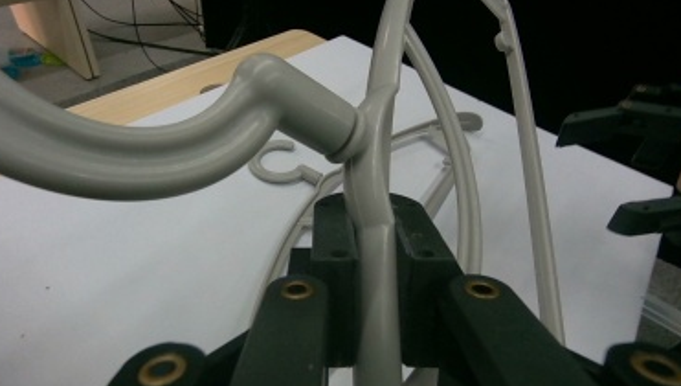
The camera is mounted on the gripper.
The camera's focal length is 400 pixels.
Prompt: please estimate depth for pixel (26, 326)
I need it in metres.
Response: 0.255 metres.

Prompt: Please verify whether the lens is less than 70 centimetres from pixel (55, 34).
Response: No.

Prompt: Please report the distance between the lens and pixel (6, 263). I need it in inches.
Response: 11.2 inches.

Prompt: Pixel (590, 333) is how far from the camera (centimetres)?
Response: 32.1 centimetres.

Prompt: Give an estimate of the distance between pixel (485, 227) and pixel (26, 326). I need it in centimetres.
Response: 37.8 centimetres.

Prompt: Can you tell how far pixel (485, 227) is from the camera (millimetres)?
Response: 389 millimetres.

